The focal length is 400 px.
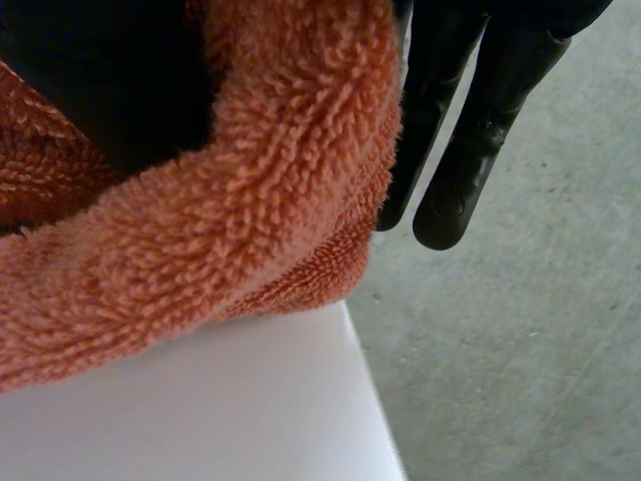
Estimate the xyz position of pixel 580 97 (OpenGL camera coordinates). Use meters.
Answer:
(0.339, 0.180, -0.503)

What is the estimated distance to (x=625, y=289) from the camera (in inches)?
23.96

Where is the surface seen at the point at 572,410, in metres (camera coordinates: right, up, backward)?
(0.449, -0.305, -0.688)

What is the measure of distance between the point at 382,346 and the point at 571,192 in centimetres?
34.7

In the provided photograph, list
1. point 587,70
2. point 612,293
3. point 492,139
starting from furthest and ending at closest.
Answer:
point 612,293 → point 587,70 → point 492,139

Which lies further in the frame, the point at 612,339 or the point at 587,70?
the point at 612,339

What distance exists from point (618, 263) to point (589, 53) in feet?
1.020

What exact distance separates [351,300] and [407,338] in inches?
4.48

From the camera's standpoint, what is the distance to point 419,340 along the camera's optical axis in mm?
605

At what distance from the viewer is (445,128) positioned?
49.5cm

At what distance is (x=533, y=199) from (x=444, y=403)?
35.7 cm

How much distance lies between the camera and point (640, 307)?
624 millimetres

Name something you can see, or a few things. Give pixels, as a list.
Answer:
- towel [201,230]

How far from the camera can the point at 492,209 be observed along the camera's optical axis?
0.543 meters

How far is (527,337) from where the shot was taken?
2.045ft

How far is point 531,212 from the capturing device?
0.551 metres

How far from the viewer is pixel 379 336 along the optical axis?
0.595 metres
